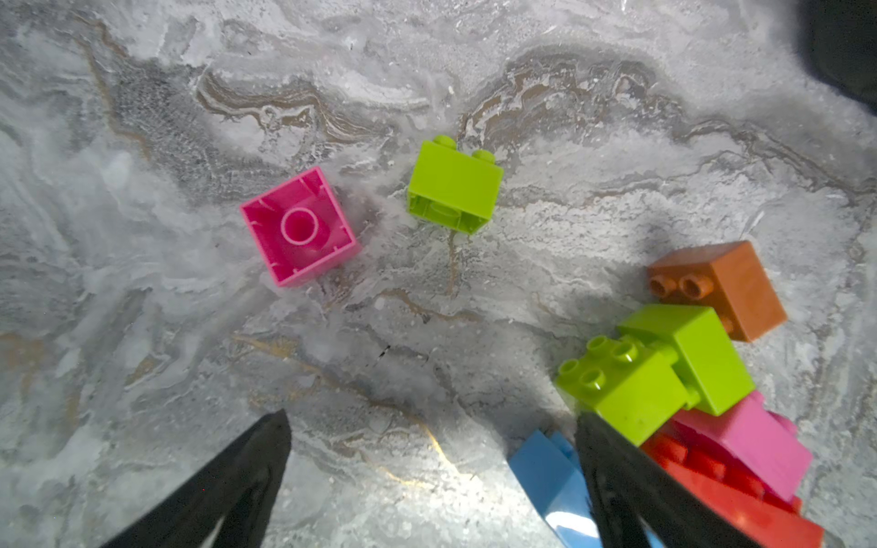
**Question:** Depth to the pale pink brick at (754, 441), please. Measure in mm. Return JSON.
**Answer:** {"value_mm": 110}

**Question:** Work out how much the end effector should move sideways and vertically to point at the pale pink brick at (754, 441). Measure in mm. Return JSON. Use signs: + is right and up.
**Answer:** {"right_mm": 116, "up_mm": -17}

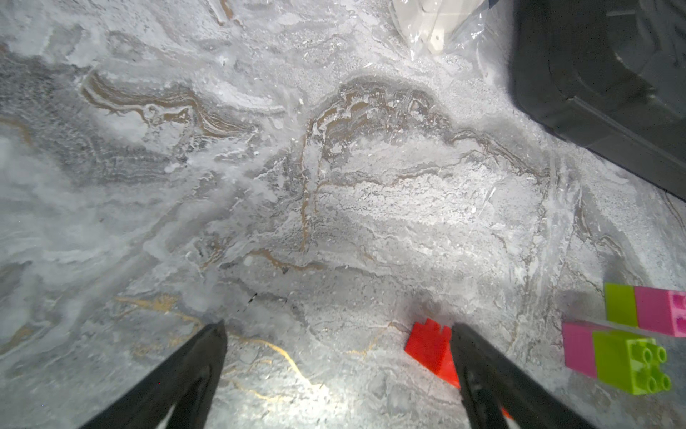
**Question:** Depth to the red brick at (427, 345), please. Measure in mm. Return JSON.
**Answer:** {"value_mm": 142}

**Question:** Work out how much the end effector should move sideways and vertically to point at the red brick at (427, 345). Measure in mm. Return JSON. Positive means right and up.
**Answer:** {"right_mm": 53, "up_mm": -46}

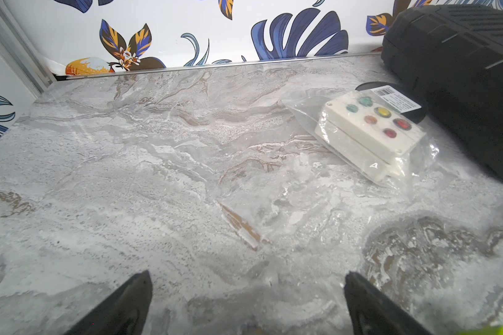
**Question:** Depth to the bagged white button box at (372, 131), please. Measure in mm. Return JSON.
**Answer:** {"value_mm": 190}

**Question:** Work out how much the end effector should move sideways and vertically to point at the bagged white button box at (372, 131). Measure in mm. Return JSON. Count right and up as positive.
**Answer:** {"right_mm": 115, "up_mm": 30}

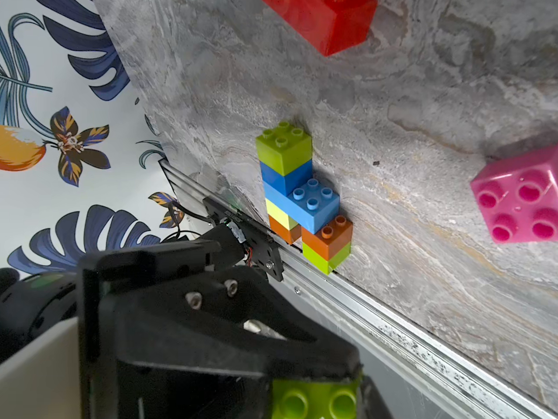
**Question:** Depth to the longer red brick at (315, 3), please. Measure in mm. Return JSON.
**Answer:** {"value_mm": 132}

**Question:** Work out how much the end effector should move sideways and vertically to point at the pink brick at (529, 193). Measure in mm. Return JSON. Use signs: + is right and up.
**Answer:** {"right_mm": 84, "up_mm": 47}

